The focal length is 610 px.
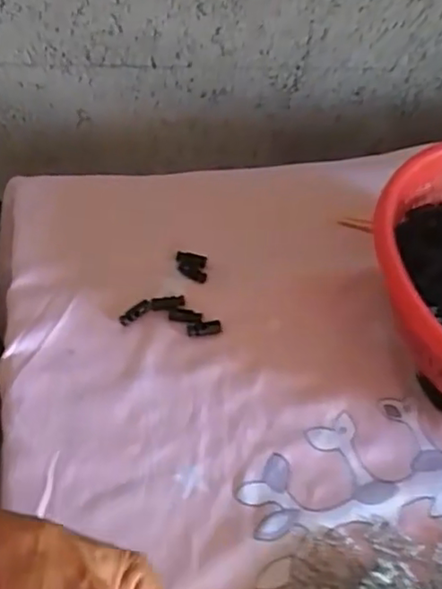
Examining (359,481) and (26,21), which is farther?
(26,21)

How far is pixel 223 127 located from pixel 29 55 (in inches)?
11.18

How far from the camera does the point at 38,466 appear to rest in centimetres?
36.1

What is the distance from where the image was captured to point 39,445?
36.9cm

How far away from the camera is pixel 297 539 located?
0.370 m

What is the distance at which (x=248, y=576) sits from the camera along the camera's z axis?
1.157 feet

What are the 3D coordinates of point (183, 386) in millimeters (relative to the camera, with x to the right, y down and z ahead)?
(-27, 61, 414)

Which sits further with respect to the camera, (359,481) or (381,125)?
(381,125)

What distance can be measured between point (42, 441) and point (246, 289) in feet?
0.626

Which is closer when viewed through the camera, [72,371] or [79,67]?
[72,371]

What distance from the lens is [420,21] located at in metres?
0.762

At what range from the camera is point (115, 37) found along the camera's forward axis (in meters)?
0.689

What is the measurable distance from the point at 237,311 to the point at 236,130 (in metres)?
0.455

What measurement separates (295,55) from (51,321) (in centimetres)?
51.6

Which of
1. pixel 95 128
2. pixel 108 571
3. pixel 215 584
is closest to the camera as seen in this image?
pixel 108 571

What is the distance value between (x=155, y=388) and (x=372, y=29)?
575mm

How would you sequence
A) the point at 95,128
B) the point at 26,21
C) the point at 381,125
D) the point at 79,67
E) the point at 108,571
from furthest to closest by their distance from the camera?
the point at 381,125 → the point at 95,128 → the point at 79,67 → the point at 26,21 → the point at 108,571

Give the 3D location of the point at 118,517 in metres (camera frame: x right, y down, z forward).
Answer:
(-0.061, 0.128, 0.356)

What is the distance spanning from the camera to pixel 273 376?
0.433 m

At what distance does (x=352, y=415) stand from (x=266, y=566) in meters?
0.115

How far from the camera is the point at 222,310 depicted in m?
0.455

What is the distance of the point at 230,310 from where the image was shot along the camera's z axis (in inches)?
17.98

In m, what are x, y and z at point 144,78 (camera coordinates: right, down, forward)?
(-0.098, -0.275, 0.742)
